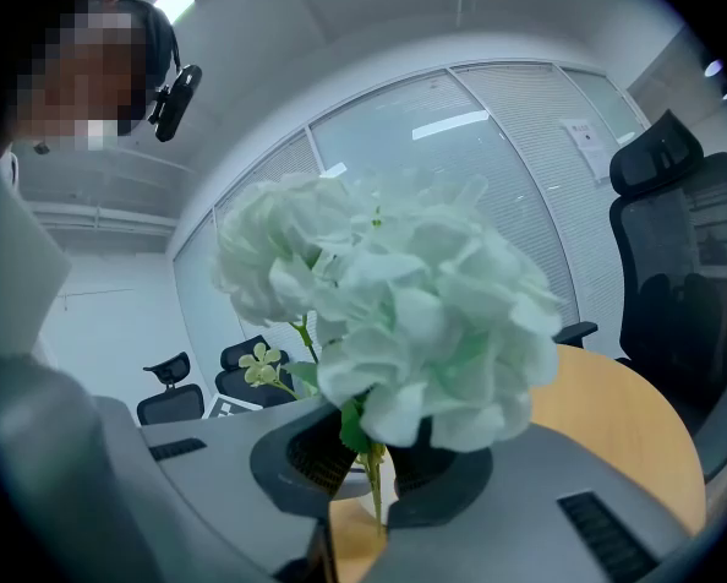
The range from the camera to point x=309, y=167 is 1.044 m.
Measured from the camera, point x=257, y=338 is 1.132 m away.
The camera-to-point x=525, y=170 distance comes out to 0.676 m.
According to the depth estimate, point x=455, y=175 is 0.798 m from the camera.
